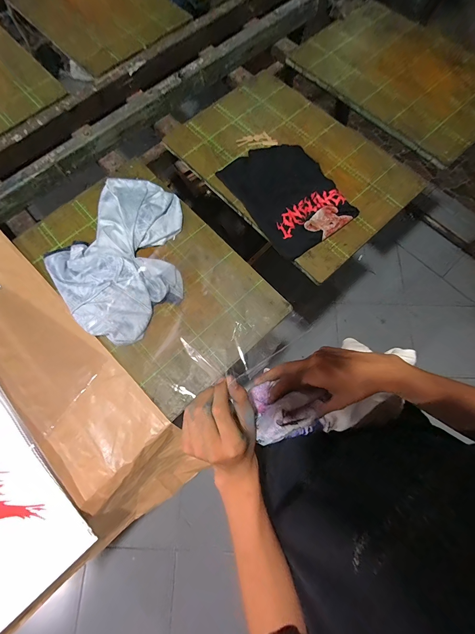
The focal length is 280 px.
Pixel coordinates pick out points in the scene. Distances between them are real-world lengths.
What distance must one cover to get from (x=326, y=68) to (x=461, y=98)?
0.401m

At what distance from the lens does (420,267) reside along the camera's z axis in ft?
5.185

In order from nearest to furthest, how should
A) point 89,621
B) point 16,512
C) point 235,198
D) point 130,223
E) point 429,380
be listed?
1. point 429,380
2. point 16,512
3. point 130,223
4. point 235,198
5. point 89,621

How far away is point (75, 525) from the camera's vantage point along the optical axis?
1.606 feet

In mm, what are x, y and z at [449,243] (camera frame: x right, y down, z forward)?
(1251, -436, 1652)

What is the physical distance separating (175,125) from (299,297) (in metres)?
1.070

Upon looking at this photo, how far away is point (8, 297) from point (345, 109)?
1068 millimetres

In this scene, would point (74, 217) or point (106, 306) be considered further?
point (74, 217)

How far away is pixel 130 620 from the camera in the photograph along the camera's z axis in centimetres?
115.5

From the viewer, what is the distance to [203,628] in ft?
3.770

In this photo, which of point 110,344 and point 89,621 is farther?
point 89,621

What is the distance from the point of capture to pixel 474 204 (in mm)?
1666

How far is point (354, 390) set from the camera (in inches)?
14.13

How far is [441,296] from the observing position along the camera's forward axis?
1.496 meters

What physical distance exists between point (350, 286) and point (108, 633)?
1951 mm

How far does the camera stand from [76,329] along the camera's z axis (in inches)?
23.87

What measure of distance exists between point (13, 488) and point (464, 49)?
1.495 metres

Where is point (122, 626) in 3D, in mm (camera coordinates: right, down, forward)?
(-473, 1274, 1154)

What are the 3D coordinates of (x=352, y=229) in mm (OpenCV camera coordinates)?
(272, -207, 663)

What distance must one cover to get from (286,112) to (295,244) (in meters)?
0.439

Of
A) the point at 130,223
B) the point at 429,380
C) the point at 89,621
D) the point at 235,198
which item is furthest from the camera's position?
the point at 89,621

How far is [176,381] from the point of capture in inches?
22.66

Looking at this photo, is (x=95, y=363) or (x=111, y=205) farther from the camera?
(x=111, y=205)
